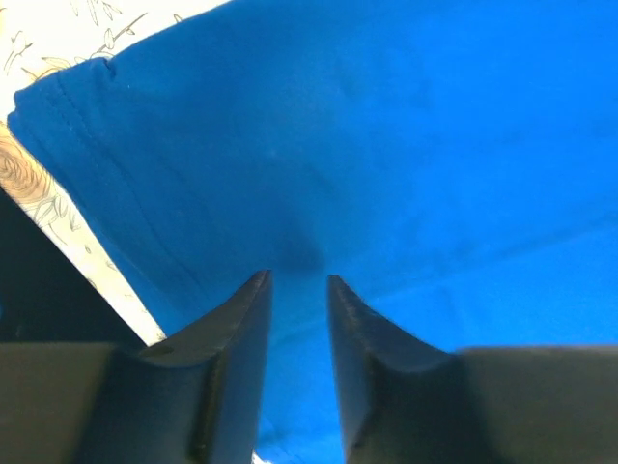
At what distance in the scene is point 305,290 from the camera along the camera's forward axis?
0.596 ft

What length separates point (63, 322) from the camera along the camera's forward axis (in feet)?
0.47

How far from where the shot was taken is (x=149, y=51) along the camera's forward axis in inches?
5.01

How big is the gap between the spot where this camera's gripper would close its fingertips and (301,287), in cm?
3.2

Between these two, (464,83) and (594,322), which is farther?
(594,322)

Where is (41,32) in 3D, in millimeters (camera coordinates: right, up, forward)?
(-87, 68, 125)

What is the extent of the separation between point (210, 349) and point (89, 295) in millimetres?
106

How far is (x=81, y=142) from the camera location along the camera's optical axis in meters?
0.14

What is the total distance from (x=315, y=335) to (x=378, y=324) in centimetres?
11.0

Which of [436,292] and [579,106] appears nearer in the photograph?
[579,106]

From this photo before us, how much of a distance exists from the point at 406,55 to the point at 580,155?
0.08m

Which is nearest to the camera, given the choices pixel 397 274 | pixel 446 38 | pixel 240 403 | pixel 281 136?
pixel 240 403

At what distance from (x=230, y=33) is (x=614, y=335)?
9.07 inches

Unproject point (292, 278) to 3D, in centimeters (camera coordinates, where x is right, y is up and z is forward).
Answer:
(-0.4, -2.0, 17.8)

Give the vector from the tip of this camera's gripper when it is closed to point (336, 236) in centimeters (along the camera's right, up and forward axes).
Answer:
(1.7, 1.8, 1.6)

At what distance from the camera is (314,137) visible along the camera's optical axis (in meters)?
0.14

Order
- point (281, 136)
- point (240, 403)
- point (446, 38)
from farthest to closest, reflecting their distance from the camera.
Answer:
point (281, 136), point (446, 38), point (240, 403)

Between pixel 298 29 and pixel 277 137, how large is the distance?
0.122 feet

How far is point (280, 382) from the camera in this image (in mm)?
217

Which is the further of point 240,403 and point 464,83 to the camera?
point 464,83

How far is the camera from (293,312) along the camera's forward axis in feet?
0.62

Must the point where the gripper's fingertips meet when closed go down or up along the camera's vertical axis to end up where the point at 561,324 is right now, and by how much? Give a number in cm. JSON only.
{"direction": "down", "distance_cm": 2.7}

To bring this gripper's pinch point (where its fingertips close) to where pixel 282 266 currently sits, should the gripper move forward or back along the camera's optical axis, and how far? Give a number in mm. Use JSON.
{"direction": "forward", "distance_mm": 25}

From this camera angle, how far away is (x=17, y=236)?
136 mm

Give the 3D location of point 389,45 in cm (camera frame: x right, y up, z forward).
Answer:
(2.9, 6.2, 12.4)

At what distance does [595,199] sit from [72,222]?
0.22m

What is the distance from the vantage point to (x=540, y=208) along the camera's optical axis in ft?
0.51
